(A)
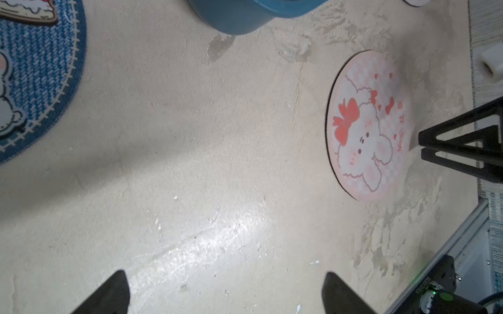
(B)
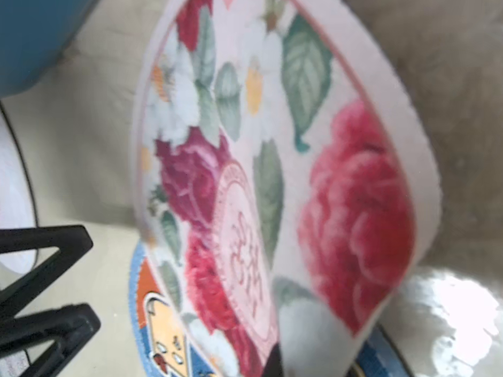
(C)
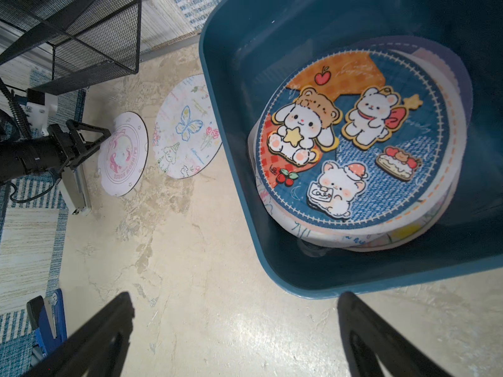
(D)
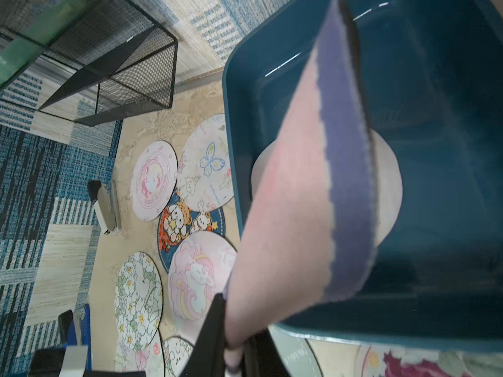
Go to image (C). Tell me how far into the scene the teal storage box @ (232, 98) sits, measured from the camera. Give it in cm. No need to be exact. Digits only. 31
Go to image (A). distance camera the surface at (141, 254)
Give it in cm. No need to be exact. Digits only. 15
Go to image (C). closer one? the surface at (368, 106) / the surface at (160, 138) surface at (368, 106)
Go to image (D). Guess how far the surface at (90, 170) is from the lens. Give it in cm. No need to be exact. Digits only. 62
